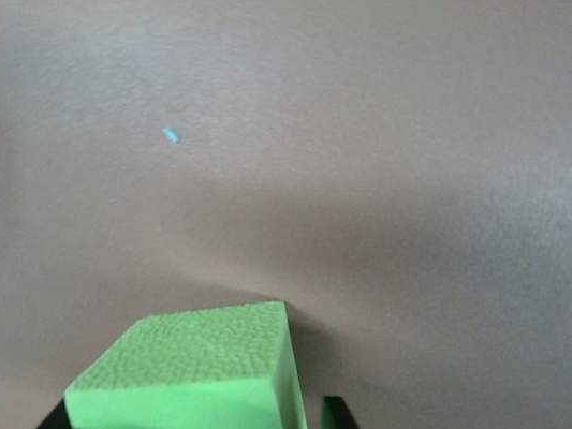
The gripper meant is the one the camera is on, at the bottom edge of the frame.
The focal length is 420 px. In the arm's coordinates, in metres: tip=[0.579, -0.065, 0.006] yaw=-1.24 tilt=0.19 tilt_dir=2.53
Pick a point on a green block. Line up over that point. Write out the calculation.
Green block: pixel (191, 407)
Spot straight below the gripper: (205, 418)
Gap right in the image ≈ 0.008 m (measured in the arm's xy plane; from this camera angle, the point appears left of the landing spot)
Gap up in the image ≈ 0.034 m
Image right, in the arm's axes = (cos(yaw), sin(yaw)) = (cos(-1.24), sin(-1.24)) = (0.325, -0.946)
Image up, in the arm's axes = (-sin(yaw), cos(yaw)) = (0.946, 0.325)
Move = gap right * image right + gap up * image up = 0.008 * (0.325, -0.946) + 0.034 * (0.946, 0.325) = (0.035, 0.003) m
New position = tip + move = (0.579, -0.065) + (0.035, 0.003) = (0.614, -0.062) m
Distance to move = sqrt(0.035^2 + 0.003^2) = 0.035 m
Lined up already (within 0.02 m)? 0.035 >= 0.02, so no
